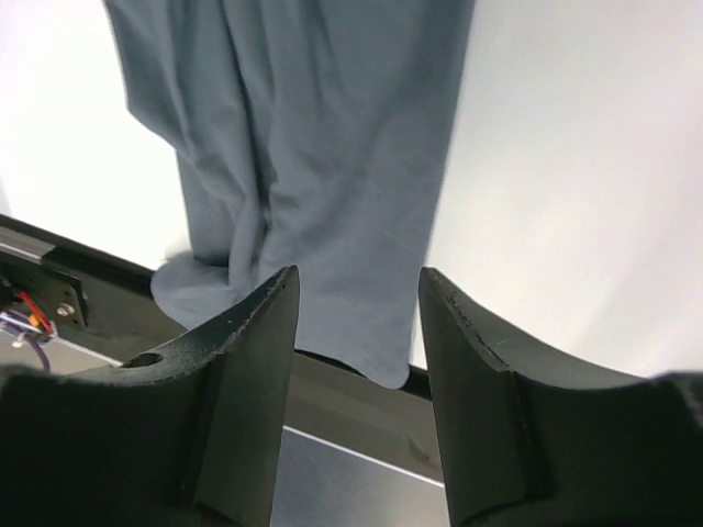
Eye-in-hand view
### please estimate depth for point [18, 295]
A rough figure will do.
Roughly 391 millimetres

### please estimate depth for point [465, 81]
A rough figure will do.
Roughly 231 millimetres

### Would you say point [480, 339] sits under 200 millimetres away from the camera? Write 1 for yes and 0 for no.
1

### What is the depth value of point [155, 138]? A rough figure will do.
Roughly 294 millimetres

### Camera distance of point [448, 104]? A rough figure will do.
Roughly 223 millimetres

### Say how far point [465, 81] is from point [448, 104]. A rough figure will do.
Roughly 20 millimetres

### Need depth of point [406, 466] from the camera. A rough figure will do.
Roughly 369 millimetres

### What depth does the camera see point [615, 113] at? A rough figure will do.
Roughly 222 millimetres

